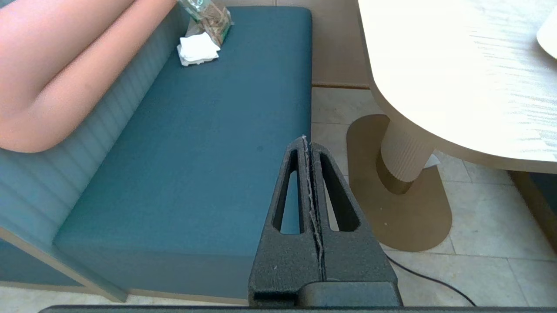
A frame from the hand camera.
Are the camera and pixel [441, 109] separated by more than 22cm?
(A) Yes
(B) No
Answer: (A)
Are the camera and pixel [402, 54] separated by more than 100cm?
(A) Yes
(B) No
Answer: (B)
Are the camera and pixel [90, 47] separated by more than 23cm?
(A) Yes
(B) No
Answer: (A)
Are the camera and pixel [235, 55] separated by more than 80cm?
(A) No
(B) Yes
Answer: (B)
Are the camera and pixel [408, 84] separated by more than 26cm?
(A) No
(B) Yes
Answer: (B)
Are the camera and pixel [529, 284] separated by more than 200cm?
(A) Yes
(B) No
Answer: (B)
